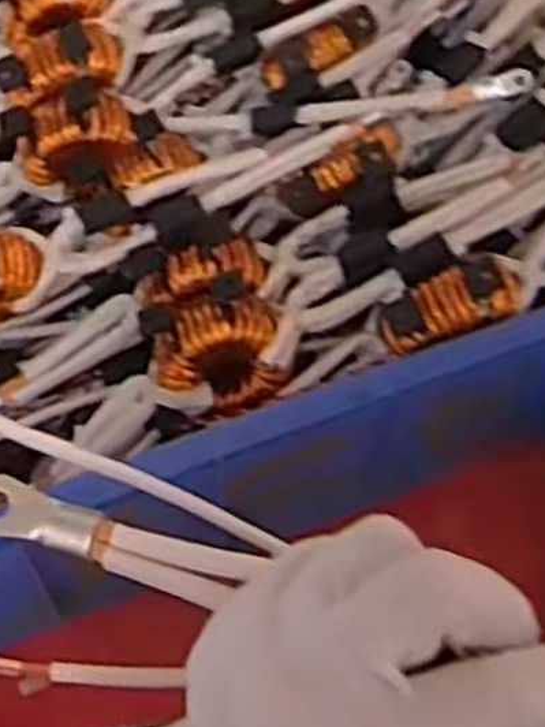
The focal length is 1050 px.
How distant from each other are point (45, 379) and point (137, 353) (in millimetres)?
59

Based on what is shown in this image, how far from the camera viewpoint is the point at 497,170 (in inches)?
24.26

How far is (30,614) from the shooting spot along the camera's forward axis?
0.68m

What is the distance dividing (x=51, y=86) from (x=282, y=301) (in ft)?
0.66

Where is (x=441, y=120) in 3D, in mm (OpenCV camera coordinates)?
(108, -156, 694)

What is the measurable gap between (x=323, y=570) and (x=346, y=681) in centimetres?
3.2

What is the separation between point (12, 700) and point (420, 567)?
48.5 centimetres

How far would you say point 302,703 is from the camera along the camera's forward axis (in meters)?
0.28

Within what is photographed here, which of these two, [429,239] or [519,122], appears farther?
[519,122]

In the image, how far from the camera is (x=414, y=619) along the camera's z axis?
0.881 feet

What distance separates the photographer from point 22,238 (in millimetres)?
601

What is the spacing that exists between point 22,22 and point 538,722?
57.5 centimetres

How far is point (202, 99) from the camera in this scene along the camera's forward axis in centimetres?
72.0

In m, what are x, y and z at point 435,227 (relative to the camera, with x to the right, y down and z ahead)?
(0.089, -0.075, 0.595)

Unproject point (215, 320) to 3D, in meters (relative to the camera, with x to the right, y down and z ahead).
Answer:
(-0.033, -0.024, 0.584)

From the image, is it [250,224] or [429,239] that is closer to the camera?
[429,239]

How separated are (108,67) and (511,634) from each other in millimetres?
493

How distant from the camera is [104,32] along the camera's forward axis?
0.67m

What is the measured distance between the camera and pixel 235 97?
0.70m

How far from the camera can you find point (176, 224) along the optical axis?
60.4 centimetres
